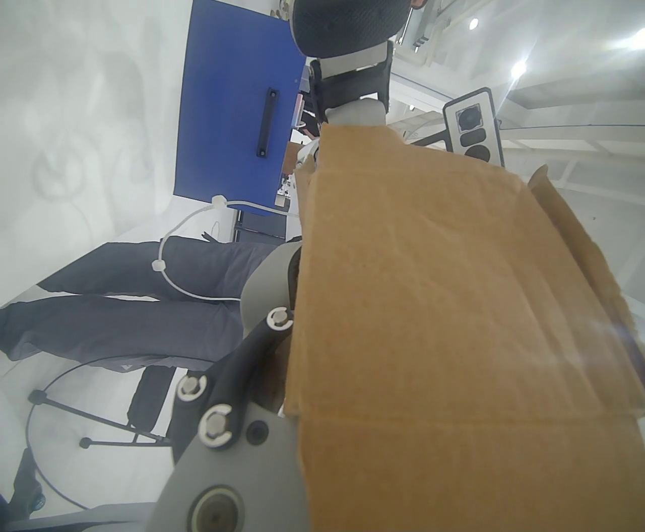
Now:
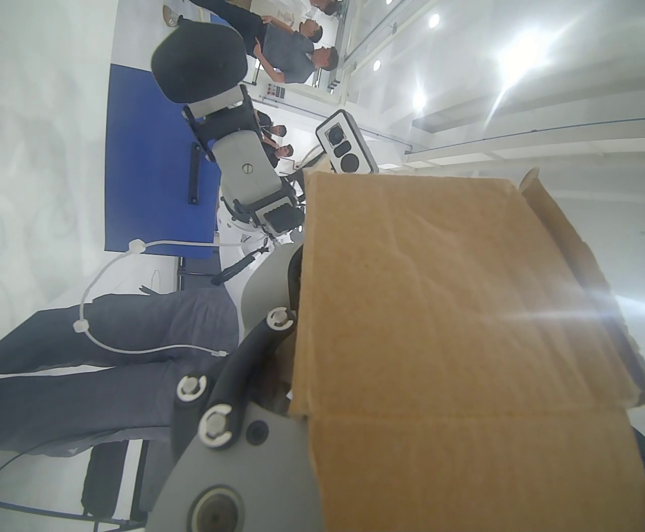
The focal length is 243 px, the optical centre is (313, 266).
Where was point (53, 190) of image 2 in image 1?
[129, 124]
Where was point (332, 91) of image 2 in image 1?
[417, 50]
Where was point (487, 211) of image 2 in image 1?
moved
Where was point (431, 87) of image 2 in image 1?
[536, 56]
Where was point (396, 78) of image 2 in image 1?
[495, 40]
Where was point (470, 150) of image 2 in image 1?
[570, 135]
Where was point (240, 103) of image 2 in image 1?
moved
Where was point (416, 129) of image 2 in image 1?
[510, 102]
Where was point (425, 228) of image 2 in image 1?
moved
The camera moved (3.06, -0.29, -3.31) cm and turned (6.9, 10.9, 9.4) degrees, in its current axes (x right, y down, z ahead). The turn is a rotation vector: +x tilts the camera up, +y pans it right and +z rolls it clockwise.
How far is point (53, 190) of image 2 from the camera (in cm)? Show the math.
In image 1: (129, 124)
Lens distortion: too large to triangulate
Depth ≈ 28.1 cm
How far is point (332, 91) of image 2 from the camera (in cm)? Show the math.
In image 1: (417, 50)
Lens distortion: too large to triangulate
Depth ≈ 615.7 cm
